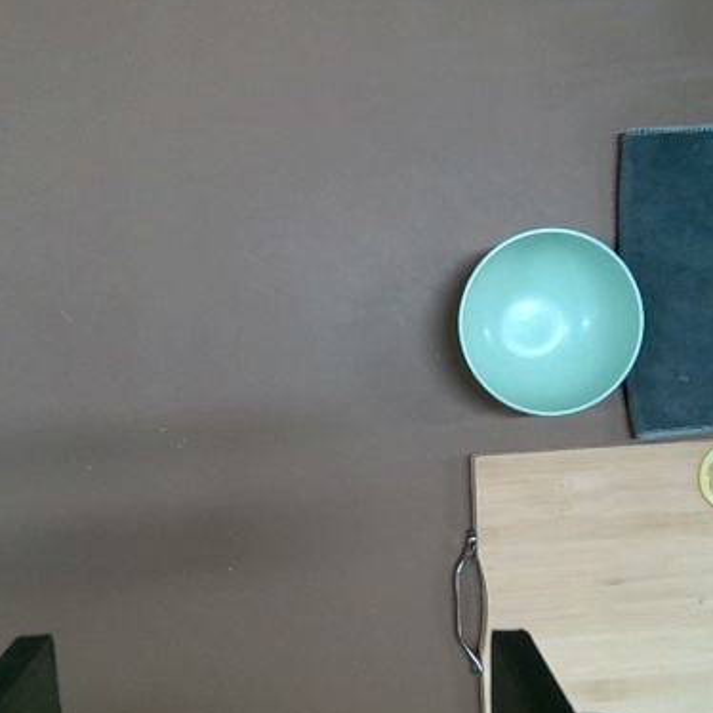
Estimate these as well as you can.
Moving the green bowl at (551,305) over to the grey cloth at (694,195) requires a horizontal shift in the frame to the right.
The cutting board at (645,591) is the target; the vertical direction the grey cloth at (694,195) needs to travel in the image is down.
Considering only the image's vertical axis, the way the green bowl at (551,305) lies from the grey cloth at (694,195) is down.
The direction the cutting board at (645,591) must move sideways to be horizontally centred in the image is left.
